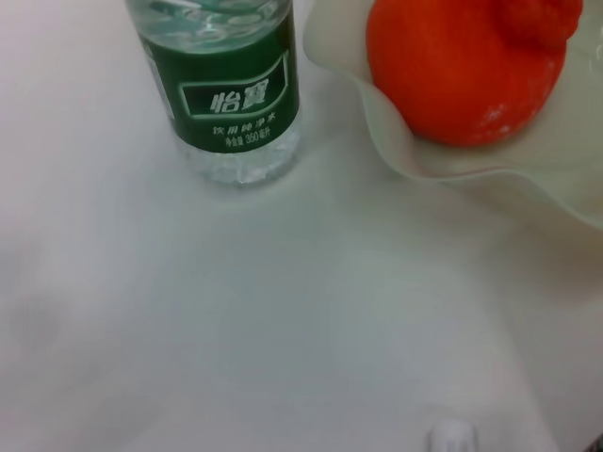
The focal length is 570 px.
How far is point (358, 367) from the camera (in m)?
0.218
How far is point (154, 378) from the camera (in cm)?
21.8
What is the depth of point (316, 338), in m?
0.225
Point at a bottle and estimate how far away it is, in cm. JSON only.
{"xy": [220, 56], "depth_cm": 19.9}
